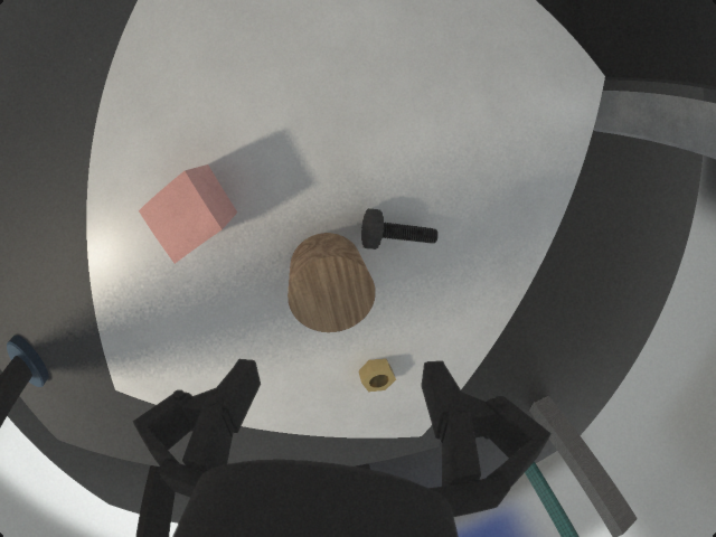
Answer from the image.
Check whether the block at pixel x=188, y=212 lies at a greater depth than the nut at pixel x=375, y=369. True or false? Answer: false
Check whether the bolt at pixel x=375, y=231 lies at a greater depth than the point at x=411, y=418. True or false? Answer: false
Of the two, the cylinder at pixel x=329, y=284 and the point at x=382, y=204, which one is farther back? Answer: point at x=382, y=204
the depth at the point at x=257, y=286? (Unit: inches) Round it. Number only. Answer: 8
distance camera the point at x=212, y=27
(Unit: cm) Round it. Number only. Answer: 12
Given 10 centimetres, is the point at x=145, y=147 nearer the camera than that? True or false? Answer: false
